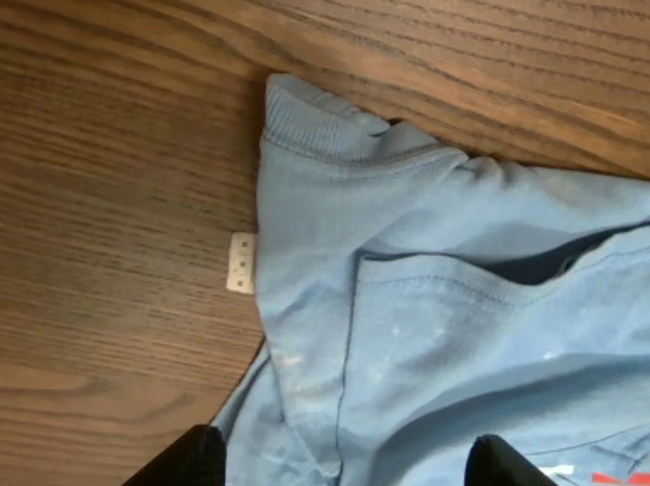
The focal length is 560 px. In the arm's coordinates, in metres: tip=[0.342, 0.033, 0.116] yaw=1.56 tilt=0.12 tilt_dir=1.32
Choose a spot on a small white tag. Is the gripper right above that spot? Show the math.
Small white tag: pixel (243, 239)
Spot straight below the gripper: (308, 193)
Gap right in the image ~ -0.026 m
Gap up in the image ~ -0.018 m
Image right, in the arm's axes = (cos(yaw), sin(yaw)) = (cos(1.56), sin(1.56)) = (0.011, 1.000)
Image up, in the arm's axes = (-sin(yaw), cos(yaw)) = (-1.000, 0.011)
Move = gap right * image right + gap up * image up = -0.026 * (0.011, 1.000) + (-0.018) * (-1.000, 0.011) = (0.018, -0.026) m
New position = tip + move = (0.342, 0.033) + (0.018, -0.026) = (0.360, 0.007) m
Distance to move = sqrt(0.018**2 + (-0.026)**2) = 0.032 m
Lined up (within 0.02 m)? 0.032 >= 0.02, so no
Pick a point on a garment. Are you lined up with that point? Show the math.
Garment: pixel (633, 324)
Spot straight below the gripper: (308, 193)
Gap right in the image ~ 0.134 m
Gap up in the image ~ -0.057 m
Image right, in the arm's axes = (cos(yaw), sin(yaw)) = (cos(1.56), sin(1.56)) = (0.011, 1.000)
Image up, in the arm's axes = (-sin(yaw), cos(yaw)) = (-1.000, 0.011)
Move = gap right * image right + gap up * image up = 0.134 * (0.011, 1.000) + (-0.057) * (-1.000, 0.011) = (0.058, 0.133) m
New position = tip + move = (0.342, 0.033) + (0.058, 0.133) = (0.400, 0.166) m
Distance to move = sqrt(0.058**2 + 0.133**2) = 0.145 m
Lined up (within 0.02 m)? 0.145 >= 0.02, so no
